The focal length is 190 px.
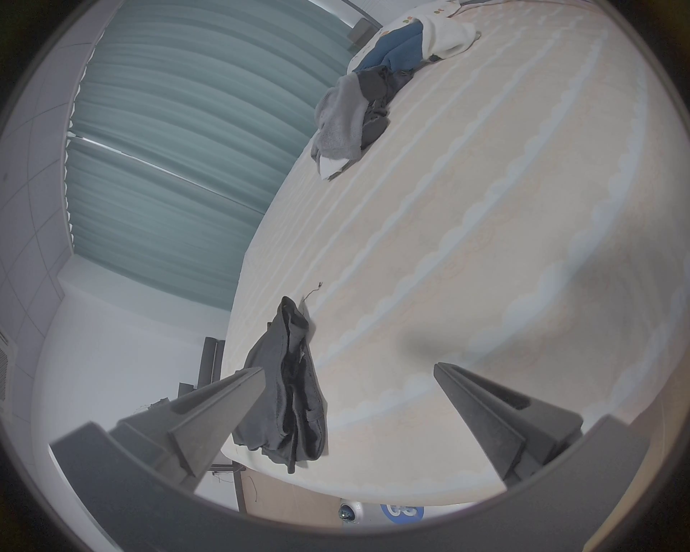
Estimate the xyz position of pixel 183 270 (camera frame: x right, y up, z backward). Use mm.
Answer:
(-1895, 68, -1780)

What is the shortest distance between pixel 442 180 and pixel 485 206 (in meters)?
0.058

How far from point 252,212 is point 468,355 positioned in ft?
6.118

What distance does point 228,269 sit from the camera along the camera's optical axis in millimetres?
1952

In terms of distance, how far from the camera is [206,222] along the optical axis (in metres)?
1.505

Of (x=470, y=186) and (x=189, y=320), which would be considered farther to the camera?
(x=189, y=320)

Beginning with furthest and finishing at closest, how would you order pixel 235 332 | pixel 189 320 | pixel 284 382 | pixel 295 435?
pixel 189 320 → pixel 235 332 → pixel 284 382 → pixel 295 435

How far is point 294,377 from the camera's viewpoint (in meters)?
0.224

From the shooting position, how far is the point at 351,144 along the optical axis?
0.293m

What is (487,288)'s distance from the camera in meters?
0.105

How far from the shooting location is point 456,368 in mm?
75

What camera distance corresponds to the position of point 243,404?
6.9 cm

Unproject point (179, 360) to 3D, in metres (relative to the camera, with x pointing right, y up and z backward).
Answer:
(-2.166, -1.102, -1.824)

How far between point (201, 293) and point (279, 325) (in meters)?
2.548

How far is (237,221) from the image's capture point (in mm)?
1597

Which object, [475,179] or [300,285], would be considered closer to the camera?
[475,179]

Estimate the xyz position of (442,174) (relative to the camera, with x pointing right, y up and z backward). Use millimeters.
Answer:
(99, 103, -161)

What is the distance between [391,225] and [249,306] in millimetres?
636

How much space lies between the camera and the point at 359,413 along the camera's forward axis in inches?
5.92

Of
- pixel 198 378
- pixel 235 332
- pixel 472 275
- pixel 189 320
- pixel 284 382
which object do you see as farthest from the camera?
pixel 189 320

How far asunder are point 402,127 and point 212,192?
1.737 metres

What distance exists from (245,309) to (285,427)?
616 mm

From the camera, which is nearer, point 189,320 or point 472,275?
point 472,275
